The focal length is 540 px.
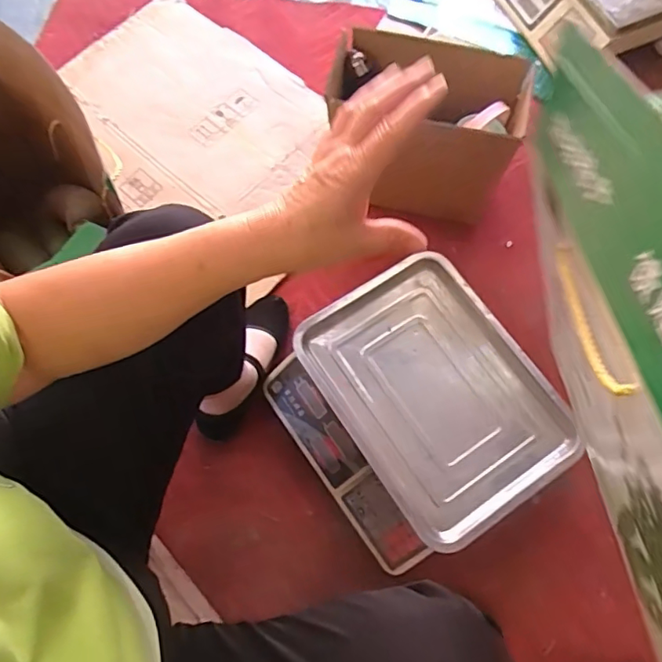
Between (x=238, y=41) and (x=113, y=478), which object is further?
(x=238, y=41)

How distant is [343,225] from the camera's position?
357 millimetres

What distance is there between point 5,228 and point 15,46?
0.829 ft

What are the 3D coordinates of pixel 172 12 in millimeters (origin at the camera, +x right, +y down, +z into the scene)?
(-334, -670, 1128)

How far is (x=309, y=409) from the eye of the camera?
76.7 cm

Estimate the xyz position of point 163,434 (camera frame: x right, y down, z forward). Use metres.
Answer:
(-0.169, 0.104, 0.541)

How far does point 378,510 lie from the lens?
73.4 centimetres

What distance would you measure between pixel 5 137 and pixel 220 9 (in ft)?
1.984

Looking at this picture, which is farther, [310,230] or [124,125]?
[124,125]

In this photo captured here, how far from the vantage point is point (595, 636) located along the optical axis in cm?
70.5

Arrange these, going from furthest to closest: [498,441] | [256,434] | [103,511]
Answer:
[256,434] > [498,441] > [103,511]

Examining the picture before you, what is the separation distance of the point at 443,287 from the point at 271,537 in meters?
0.436

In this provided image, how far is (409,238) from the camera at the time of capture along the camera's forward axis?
1.243 feet

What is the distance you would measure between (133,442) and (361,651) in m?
0.291

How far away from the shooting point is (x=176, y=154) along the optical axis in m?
1.005

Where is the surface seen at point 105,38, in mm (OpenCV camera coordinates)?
(-450, -583, 1072)

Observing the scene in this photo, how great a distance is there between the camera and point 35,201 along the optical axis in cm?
83.1

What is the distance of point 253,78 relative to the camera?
1.034 meters

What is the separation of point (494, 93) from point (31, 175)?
70.0 cm

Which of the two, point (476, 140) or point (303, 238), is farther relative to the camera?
point (476, 140)

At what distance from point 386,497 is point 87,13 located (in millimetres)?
1201

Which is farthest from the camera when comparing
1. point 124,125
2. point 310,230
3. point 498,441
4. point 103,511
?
point 124,125

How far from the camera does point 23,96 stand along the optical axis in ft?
2.375
